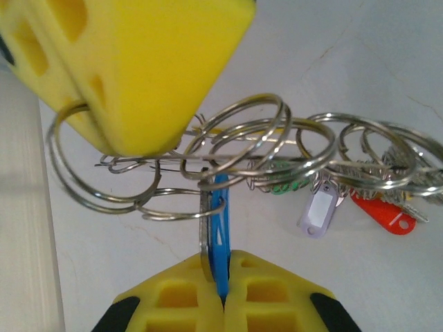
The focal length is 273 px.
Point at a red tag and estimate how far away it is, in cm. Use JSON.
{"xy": [384, 215], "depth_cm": 19.6}
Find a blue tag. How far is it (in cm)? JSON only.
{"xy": [221, 259], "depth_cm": 6.7}
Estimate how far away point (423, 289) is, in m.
0.185
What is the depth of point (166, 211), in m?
0.349
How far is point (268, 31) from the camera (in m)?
0.276
